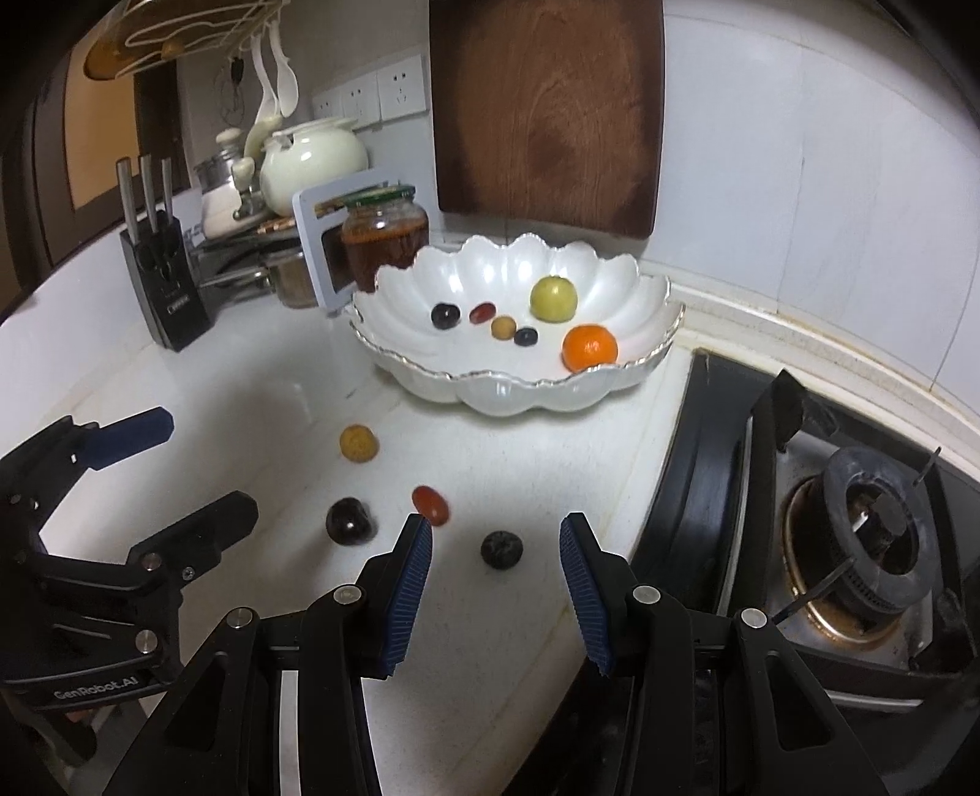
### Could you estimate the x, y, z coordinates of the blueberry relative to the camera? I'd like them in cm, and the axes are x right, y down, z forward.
(0.3, 6.7, 18.8)

